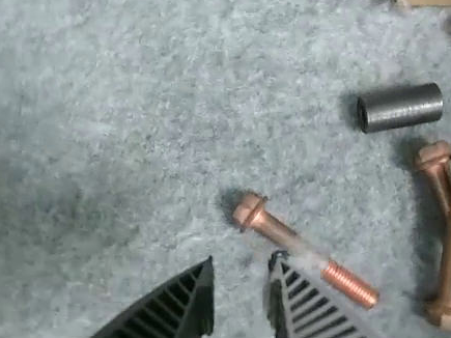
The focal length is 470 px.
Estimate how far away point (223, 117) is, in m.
0.23
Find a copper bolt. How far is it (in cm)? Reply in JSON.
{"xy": [251, 216], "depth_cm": 20.7}
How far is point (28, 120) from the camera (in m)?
0.24
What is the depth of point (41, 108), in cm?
23.7
